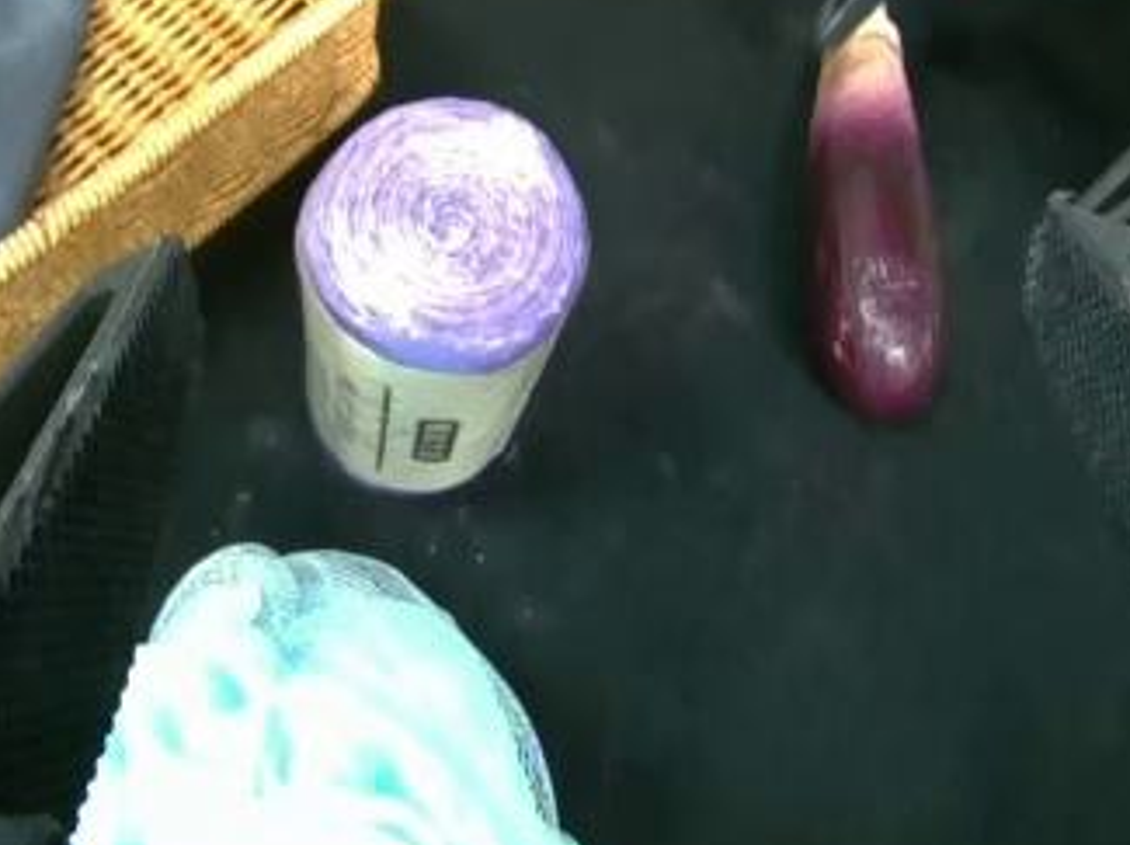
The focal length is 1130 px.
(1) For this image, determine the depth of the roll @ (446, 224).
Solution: The roll @ (446, 224) sits about 240 millimeters away.
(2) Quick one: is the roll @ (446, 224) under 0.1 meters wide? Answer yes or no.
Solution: yes
